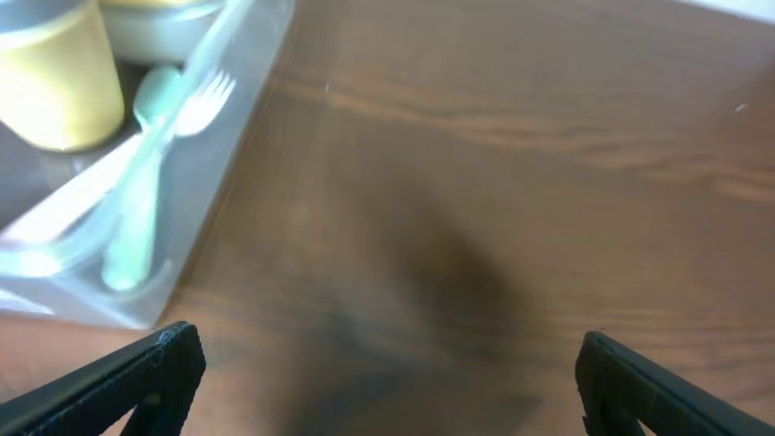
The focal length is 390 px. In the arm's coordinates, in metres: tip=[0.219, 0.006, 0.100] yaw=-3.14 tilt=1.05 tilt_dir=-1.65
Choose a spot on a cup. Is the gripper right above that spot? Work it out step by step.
Cup: pixel (50, 73)
Where the gripper would land: (348, 423)
Error right in the image ≈ -0.162 m
Error up in the image ≈ 0.140 m
Image right, in the arm's axes = (cos(yaw), sin(yaw)) = (cos(-3.14), sin(-3.14)) = (-1.000, -0.002)
Image up, in the arm's axes = (-sin(yaw), cos(yaw)) = (0.002, -1.000)
Move = error right * image right + error up * image up = -0.162 * (-1.000, -0.002) + 0.140 * (0.002, -1.000) = (0.162, -0.140) m
Target = tip + move = (0.219, 0.006) + (0.162, -0.140) = (0.381, -0.134) m
Distance to move = sqrt(0.162^2 + (-0.140)^2) = 0.214 m
Lined up (within 0.02 m)? 0.214 >= 0.02, so no
